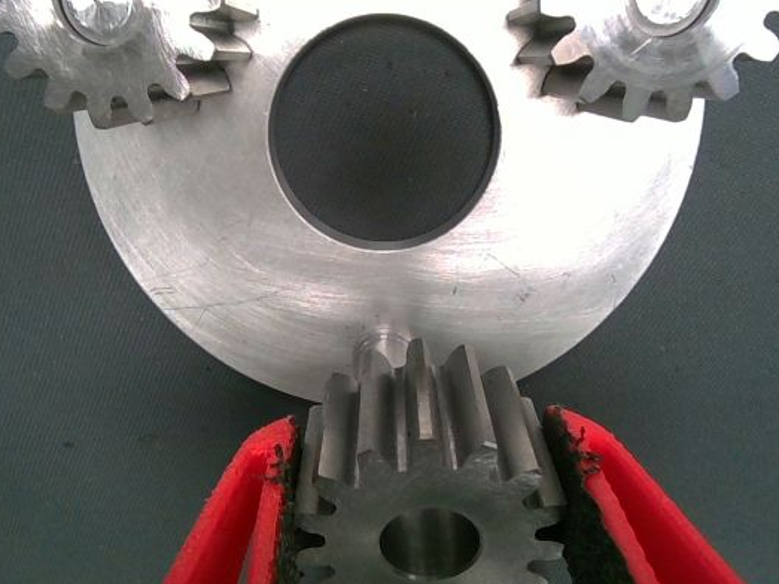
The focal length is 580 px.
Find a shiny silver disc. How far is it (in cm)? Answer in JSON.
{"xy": [566, 227], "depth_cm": 12.9}
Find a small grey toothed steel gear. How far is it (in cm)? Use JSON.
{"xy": [122, 14], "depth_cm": 9.1}
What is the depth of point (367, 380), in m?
0.092
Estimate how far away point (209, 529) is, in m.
0.069
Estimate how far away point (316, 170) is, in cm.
13.2
